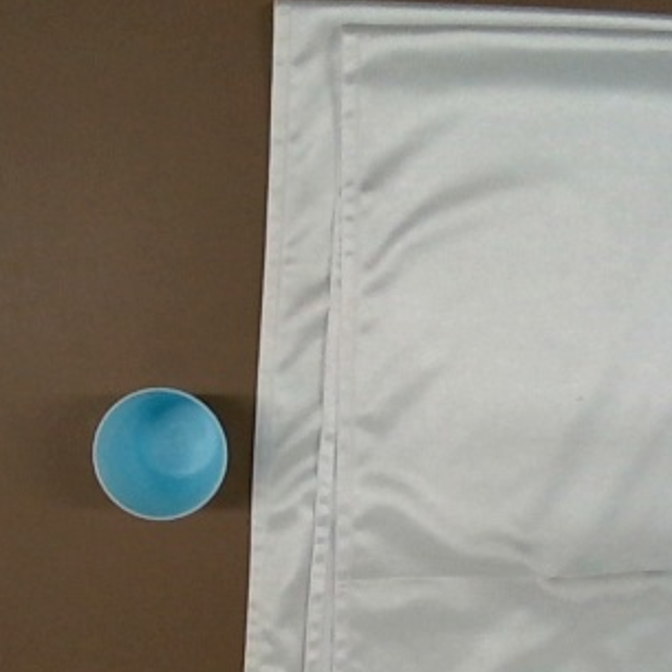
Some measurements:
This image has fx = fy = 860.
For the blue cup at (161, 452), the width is 8.7 cm.
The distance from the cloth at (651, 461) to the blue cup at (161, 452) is 32.9 cm.
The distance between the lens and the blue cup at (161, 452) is 57.0 cm.
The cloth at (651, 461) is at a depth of 57.5 cm.
